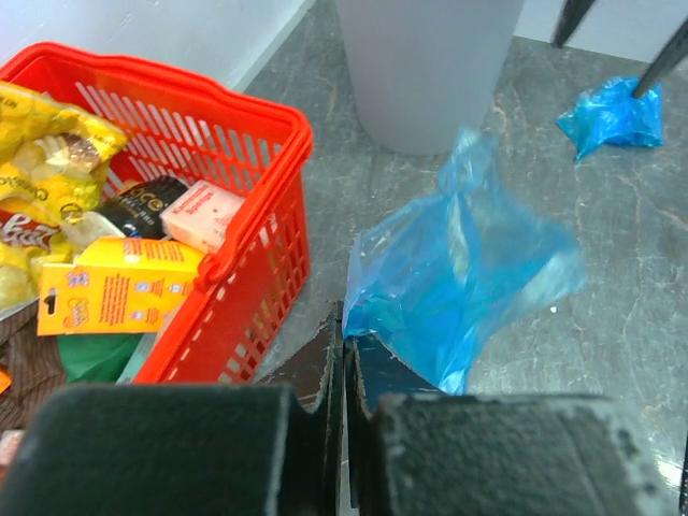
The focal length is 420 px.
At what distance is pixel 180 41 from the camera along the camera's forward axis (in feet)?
1.969

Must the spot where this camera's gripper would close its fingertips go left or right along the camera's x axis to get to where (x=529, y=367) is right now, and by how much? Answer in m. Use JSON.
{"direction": "right", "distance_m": 0.198}

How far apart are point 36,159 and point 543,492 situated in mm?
537

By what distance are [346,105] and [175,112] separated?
0.332 m

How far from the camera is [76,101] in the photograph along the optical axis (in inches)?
17.42

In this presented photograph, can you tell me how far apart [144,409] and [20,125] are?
0.496 metres

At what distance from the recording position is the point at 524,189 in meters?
0.566

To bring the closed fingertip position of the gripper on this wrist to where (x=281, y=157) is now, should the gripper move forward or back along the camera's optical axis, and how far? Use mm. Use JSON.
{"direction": "forward", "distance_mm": 164}

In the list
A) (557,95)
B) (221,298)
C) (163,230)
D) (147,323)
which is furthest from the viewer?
(557,95)

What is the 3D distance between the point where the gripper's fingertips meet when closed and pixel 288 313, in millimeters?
375

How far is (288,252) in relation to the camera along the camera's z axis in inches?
16.62

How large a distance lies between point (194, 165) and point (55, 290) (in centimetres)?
18.7

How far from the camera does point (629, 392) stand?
43.9cm

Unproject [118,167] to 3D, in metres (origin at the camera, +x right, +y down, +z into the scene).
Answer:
(-0.287, -0.114, 0.517)

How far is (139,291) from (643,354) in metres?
0.524

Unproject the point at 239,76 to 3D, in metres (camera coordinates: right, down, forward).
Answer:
(-0.194, -0.318, 0.731)

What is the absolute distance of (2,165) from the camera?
1.313ft

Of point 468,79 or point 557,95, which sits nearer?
point 468,79

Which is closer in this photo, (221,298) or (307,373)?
(307,373)

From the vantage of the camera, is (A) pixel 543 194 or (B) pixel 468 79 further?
(A) pixel 543 194

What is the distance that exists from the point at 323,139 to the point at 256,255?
1.123ft

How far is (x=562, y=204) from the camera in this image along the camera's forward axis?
550 millimetres

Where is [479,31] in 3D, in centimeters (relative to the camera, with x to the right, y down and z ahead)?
(13.4, -23.5, 43.2)

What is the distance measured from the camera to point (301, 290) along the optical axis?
1.730 ft

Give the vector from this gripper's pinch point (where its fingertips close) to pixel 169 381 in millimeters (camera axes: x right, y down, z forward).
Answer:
(-120, 62, 132)

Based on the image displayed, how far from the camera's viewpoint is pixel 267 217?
313mm

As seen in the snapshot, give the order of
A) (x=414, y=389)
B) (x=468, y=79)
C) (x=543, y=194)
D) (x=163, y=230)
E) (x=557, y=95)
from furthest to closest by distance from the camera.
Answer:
(x=557, y=95)
(x=543, y=194)
(x=468, y=79)
(x=163, y=230)
(x=414, y=389)
